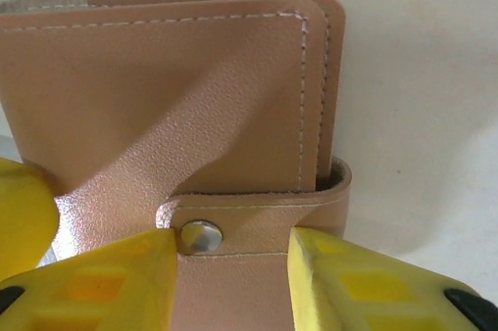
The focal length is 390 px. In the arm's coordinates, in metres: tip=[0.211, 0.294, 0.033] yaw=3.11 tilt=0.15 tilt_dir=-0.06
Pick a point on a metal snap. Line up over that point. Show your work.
Metal snap: at (201, 236)
Going straight down, the gripper lands at: (233, 247)
Error right in the picture ≈ -0.007 m
Error up in the picture ≈ 0.005 m
Picture right, in the arm's axes = (cos(yaw), sin(yaw)) = (cos(3.11), sin(3.11)) = (-1.000, 0.032)
Picture up, in the arm's axes = (-sin(yaw), cos(yaw)) = (-0.032, -1.000)
Move = error right × picture right + error up × picture up = -0.007 × (-1.000, 0.032) + 0.005 × (-0.032, -1.000) = (0.007, -0.005) m
New position = tip + move = (0.211, 0.294) + (0.007, -0.005) = (0.218, 0.289) m
Length of the move = √(0.007² + (-0.005)²) = 0.009 m
Lined up to begin with (within 0.02 m)? 0.009 < 0.02, so yes
